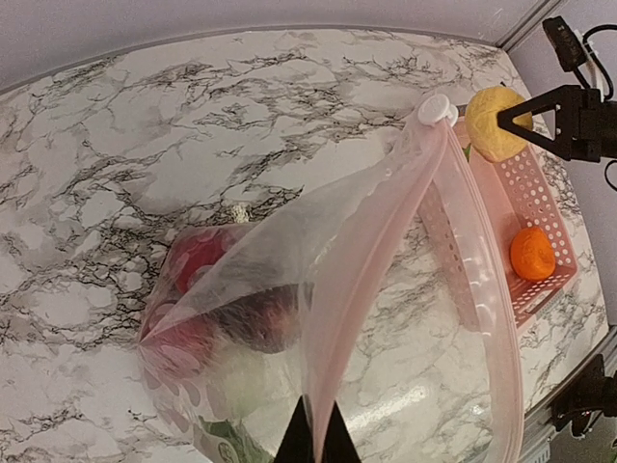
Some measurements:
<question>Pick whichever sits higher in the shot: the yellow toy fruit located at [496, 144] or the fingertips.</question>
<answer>the yellow toy fruit located at [496, 144]</answer>
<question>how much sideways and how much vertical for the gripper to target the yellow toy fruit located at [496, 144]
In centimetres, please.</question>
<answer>right: 17.7, up: 5.5</answer>
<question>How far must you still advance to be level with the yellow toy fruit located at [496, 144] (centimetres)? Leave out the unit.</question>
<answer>23.0</answer>
